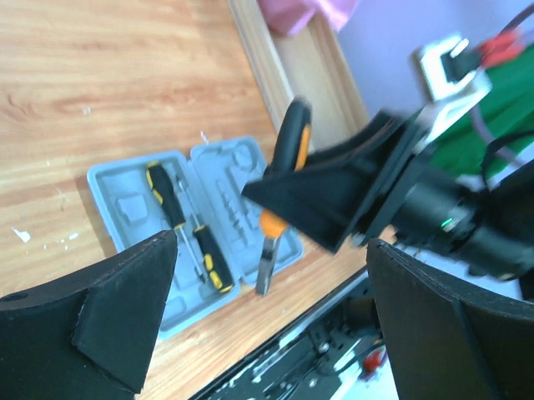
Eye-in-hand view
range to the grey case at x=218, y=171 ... 18 inches
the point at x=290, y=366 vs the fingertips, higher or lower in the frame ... lower
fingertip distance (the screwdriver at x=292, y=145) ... 4 inches
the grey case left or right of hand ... left
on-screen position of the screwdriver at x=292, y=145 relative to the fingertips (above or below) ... above
